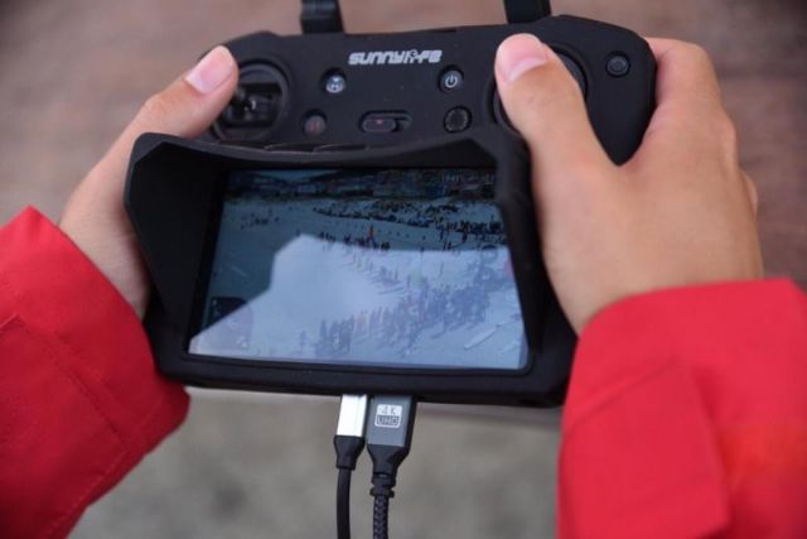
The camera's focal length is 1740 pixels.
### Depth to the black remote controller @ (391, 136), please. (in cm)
66.4

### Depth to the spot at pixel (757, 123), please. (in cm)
70.1

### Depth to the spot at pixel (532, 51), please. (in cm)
61.5

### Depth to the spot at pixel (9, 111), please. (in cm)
84.5

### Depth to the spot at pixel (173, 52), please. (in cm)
82.0

